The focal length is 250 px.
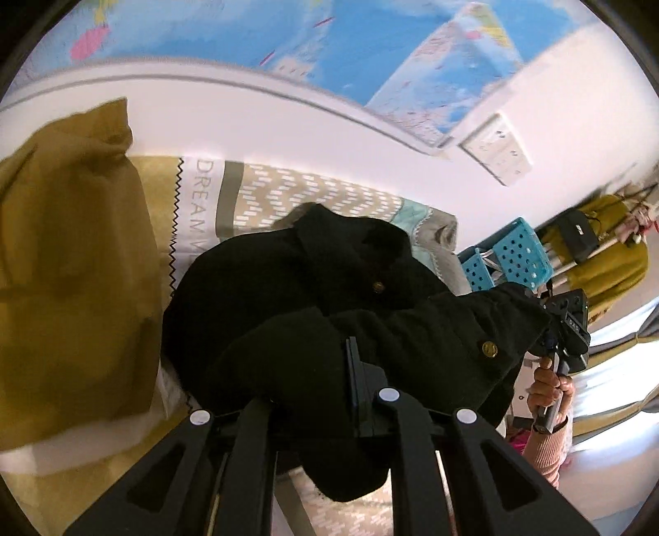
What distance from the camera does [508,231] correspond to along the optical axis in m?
0.702

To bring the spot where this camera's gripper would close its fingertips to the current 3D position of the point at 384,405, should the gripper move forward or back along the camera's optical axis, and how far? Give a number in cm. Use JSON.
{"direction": "back", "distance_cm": 5.3}

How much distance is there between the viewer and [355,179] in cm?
32.9

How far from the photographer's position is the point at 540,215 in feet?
2.230

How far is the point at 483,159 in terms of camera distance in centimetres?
32.7

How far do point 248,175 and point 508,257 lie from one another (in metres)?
0.825

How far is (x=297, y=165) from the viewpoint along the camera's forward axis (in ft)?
0.905

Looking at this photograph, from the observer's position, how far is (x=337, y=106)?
0.209 metres

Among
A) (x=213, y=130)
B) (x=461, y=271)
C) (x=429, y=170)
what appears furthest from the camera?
(x=461, y=271)

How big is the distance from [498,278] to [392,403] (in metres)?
0.870

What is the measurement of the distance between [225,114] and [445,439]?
27.3cm

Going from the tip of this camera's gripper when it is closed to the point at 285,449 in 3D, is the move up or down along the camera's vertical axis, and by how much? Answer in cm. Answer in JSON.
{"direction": "down", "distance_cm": 2.4}

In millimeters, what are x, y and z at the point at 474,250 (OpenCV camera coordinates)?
(515, -105, 797)

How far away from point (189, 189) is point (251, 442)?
25.0 cm

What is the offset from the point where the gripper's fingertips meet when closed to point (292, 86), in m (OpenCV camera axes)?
(-0.033, -0.206, 0.044)

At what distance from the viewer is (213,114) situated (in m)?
0.177

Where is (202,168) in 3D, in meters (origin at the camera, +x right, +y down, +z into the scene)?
(-0.131, -0.114, 0.216)

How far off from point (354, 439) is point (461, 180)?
449 mm

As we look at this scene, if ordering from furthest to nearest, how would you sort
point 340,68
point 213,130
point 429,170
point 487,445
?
1. point 429,170
2. point 213,130
3. point 340,68
4. point 487,445

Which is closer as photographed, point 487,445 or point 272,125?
point 487,445

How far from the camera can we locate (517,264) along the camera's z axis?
0.673m

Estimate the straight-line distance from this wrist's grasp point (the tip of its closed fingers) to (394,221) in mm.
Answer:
329

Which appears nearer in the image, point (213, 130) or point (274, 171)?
point (213, 130)

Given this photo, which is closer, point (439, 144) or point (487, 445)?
point (487, 445)

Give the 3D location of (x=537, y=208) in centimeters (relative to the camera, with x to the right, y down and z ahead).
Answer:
(69.0, -23.8, 60.6)

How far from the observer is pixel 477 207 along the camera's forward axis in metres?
0.507

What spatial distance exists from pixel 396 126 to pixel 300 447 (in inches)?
11.91
